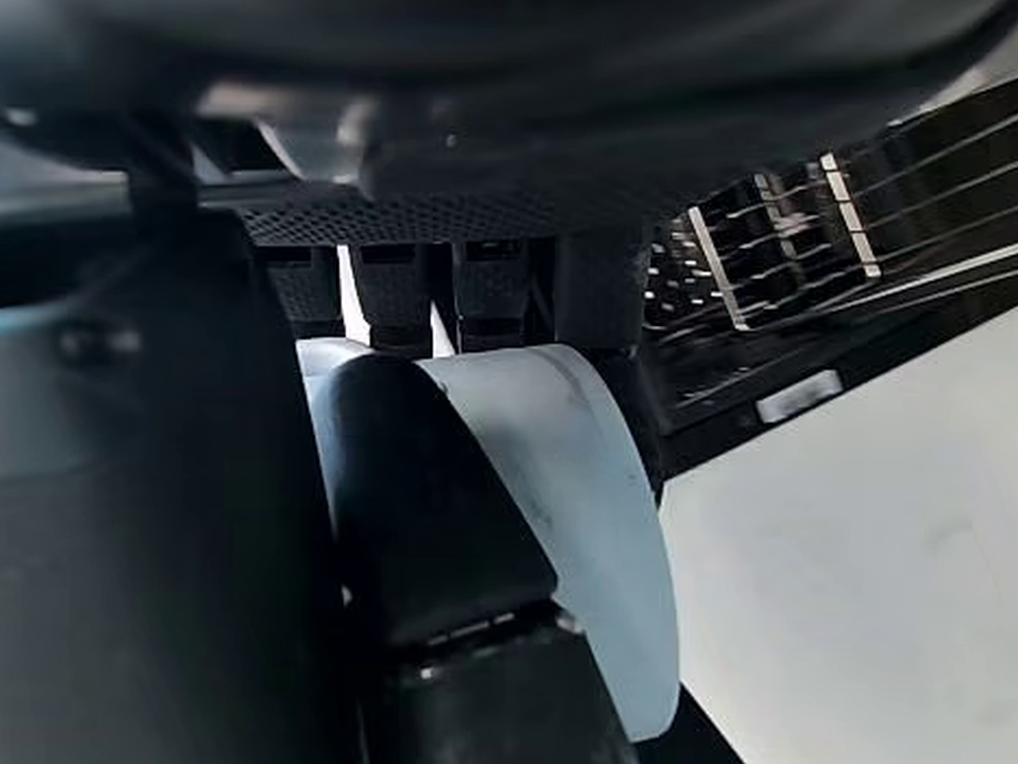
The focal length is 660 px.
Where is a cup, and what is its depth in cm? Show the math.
Pixel: (590, 486)
Opposite edges: (501, 351), (677, 665)
Apparent size = √((677 - 501)² + (665 - 351)²) = 360 px
Real size ≈ 5.5 cm
Depth = focal length × real size / apparent size = 660 × 5.5 / 360 = 10.1 cm
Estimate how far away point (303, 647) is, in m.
0.062
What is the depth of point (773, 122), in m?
0.051
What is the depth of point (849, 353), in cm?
42.1
